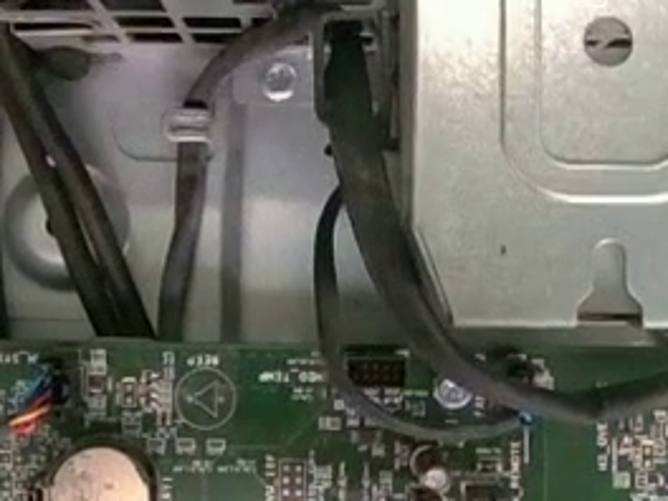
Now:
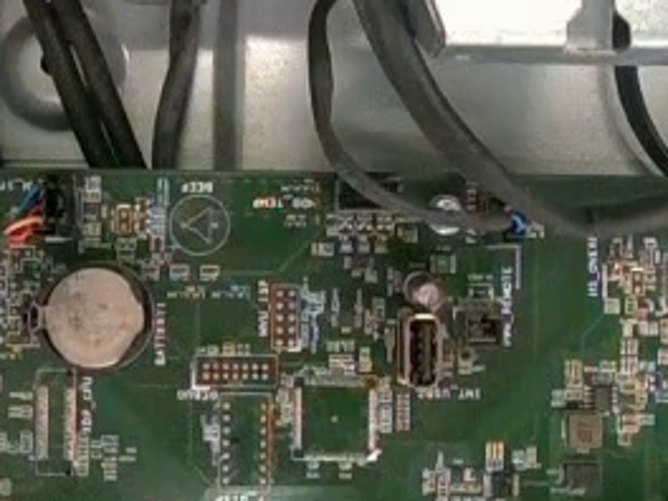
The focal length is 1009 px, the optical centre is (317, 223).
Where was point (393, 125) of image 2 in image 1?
hidden
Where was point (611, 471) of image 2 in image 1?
out of view
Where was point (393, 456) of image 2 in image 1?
out of view
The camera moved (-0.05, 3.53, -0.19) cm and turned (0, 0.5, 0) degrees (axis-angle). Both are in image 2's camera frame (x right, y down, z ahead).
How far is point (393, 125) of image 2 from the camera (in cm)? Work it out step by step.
Match in image 1: hidden, so can't triangulate
Depth by eye ≈ 22.1 cm
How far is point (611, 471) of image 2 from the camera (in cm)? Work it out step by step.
Match in image 1: out of view, so can't triangulate
Depth by eye ≈ 20.6 cm
